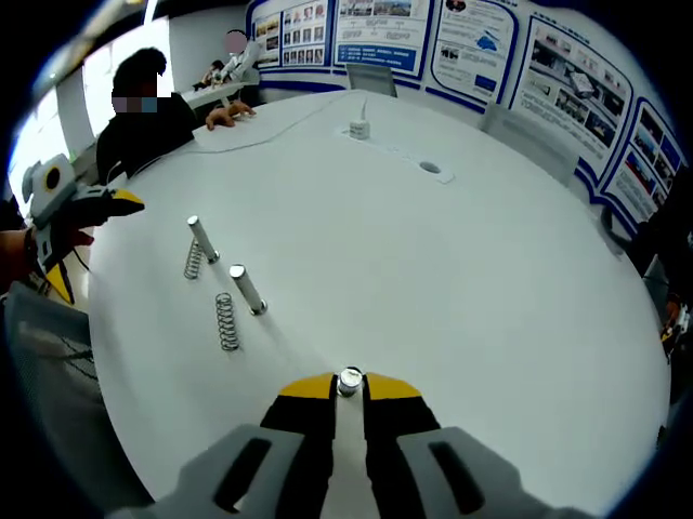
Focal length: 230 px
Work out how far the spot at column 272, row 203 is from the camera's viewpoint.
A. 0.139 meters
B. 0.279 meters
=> B
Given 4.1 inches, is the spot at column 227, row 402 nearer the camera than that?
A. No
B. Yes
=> A
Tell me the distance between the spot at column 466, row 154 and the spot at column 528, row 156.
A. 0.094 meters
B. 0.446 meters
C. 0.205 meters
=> B
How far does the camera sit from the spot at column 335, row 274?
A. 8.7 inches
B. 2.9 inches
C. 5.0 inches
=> A
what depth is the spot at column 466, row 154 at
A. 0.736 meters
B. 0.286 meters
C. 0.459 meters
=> C
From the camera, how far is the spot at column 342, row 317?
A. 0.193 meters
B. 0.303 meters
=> A
